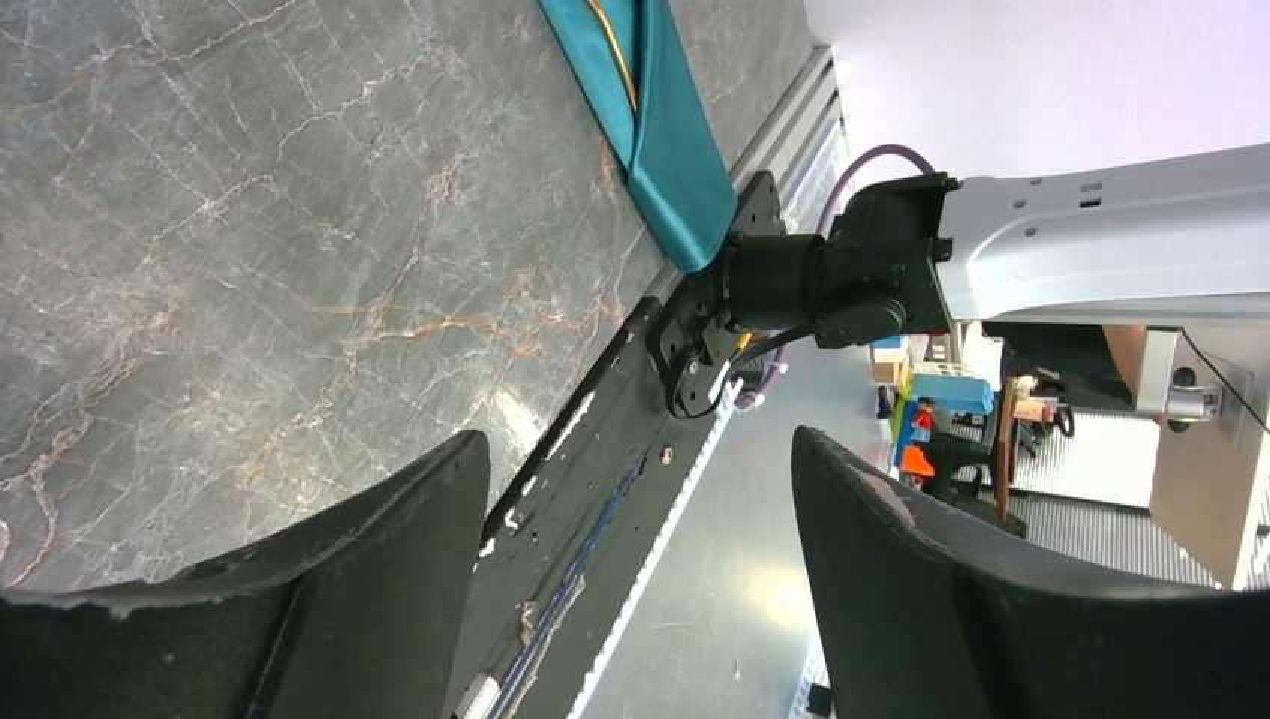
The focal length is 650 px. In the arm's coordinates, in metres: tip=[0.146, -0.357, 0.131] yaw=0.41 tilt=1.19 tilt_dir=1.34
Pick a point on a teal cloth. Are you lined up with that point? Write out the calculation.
Teal cloth: pixel (680, 190)
Where the gripper would land if lowered vertically: (337, 410)
Gap right in the picture ~ 0.192 m
Gap up in the picture ~ 0.105 m
Picture right, in the arm's axes = (cos(yaw), sin(yaw)) = (cos(0.41), sin(0.41)) = (0.917, 0.399)
Picture up, in the arm's axes = (-sin(yaw), cos(yaw)) = (-0.399, 0.917)
Move = gap right * picture right + gap up * picture up = 0.192 * (0.917, 0.399) + 0.105 * (-0.399, 0.917) = (0.134, 0.173) m
New position = tip + move = (0.146, -0.357) + (0.134, 0.173) = (0.280, -0.184) m
Length of the move = sqrt(0.134**2 + 0.173**2) = 0.219 m
Lined up (within 0.02 m)? 0.219 >= 0.02, so no
